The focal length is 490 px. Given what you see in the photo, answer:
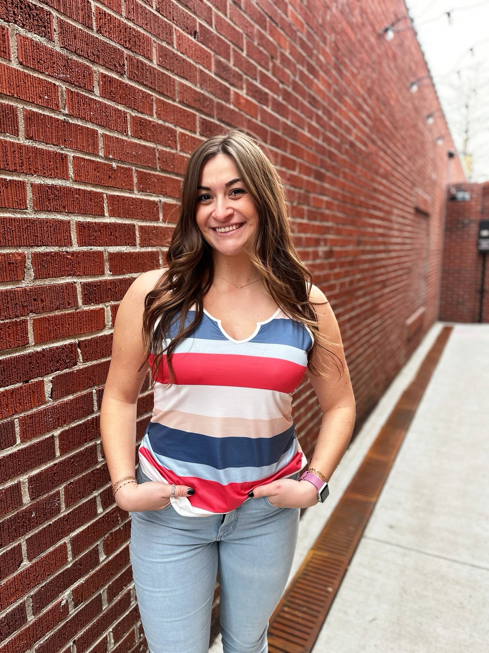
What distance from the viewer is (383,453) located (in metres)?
4.08

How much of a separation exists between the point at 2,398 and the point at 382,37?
502 cm

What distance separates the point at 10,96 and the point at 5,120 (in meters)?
0.06

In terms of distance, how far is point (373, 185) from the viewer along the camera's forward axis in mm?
4766

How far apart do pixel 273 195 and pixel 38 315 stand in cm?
72

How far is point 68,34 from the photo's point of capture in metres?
1.32

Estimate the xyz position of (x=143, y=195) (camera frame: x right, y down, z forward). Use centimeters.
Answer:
(-35, -45, 168)

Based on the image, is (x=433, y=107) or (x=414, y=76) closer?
(x=414, y=76)

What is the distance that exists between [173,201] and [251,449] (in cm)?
101

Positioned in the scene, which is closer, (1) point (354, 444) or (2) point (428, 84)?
(1) point (354, 444)

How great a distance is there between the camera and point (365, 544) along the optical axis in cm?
287

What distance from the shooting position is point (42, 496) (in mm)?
1355

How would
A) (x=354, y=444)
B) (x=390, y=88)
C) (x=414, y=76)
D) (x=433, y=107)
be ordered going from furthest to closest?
1. (x=433, y=107)
2. (x=414, y=76)
3. (x=390, y=88)
4. (x=354, y=444)

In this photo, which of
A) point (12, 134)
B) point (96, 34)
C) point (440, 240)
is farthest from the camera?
point (440, 240)

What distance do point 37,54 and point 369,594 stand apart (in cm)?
266

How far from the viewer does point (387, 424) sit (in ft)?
15.5

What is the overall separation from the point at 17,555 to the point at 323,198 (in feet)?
9.22

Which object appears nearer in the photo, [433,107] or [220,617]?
[220,617]

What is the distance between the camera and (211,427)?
50.1 inches

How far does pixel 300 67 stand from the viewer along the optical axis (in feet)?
9.48

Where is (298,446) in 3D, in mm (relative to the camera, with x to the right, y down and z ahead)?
(172, 381, 1556)

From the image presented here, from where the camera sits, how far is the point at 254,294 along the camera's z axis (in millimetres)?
1404

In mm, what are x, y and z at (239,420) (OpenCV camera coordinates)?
(-13, 245, 1274)
